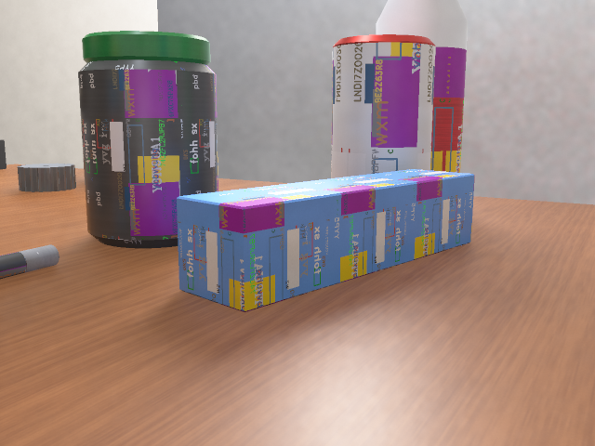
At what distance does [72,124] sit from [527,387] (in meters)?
3.737

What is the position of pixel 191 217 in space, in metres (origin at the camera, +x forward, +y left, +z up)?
(0.247, 0.043, 0.002)

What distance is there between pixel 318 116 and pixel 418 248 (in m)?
0.695

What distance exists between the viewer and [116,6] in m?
3.386

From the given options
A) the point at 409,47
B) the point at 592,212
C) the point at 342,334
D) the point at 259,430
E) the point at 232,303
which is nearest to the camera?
the point at 259,430

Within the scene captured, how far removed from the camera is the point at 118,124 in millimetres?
322

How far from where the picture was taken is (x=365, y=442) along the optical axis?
0.463ft

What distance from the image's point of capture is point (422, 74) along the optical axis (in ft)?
1.216

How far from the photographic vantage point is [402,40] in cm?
36.1

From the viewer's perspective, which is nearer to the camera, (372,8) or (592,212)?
(592,212)

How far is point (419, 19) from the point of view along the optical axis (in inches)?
16.43

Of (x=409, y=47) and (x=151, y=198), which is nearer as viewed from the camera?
(x=151, y=198)

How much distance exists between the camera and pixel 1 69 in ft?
11.860

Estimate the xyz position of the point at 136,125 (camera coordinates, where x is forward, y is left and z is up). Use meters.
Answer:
(0.322, 0.086, 0.052)

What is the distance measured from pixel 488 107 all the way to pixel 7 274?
2.376ft

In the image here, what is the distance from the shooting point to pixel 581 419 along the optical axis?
15.2 centimetres

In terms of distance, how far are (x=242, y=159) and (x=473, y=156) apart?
40.7 cm
